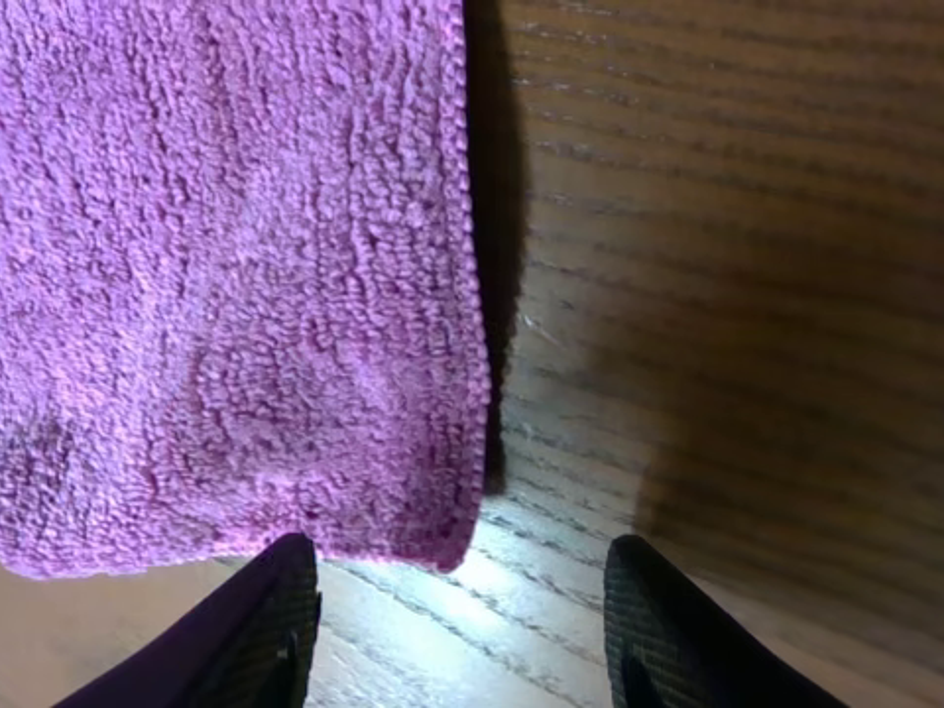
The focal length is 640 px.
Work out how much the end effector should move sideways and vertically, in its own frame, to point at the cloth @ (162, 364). 52 mm left, then 22 mm up
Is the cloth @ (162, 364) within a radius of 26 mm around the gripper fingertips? no
